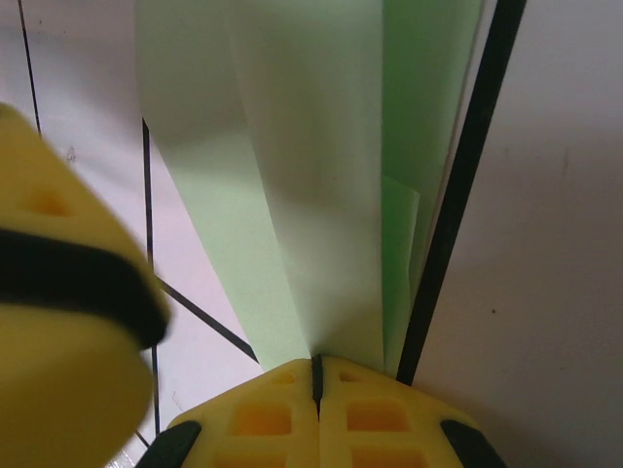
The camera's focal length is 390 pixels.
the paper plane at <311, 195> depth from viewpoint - 8 centimeters
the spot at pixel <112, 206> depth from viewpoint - 15 centimeters
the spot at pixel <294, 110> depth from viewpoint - 8 centimeters
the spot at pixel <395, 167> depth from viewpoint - 7 centimeters
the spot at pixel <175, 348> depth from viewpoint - 14 centimeters
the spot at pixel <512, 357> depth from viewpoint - 6 centimeters
